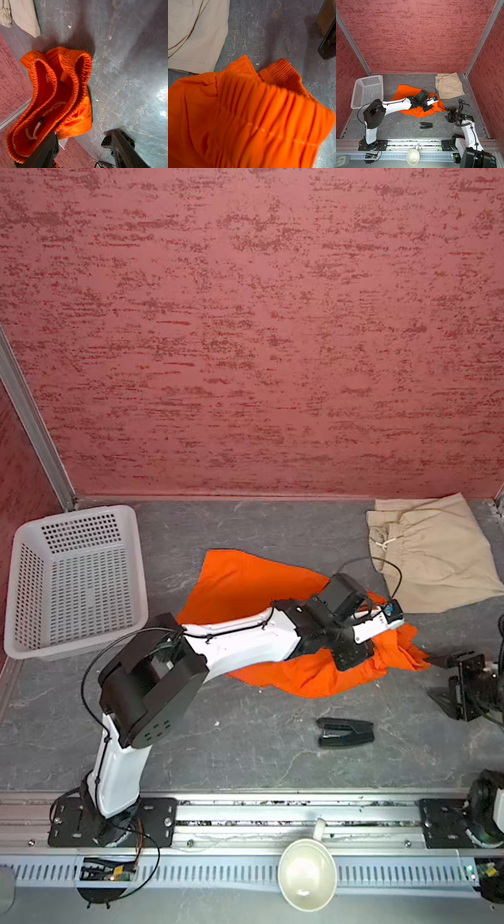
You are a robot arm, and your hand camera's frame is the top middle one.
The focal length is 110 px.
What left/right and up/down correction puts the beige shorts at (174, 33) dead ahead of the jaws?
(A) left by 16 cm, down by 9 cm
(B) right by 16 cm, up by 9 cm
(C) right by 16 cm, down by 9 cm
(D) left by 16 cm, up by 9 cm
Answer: D
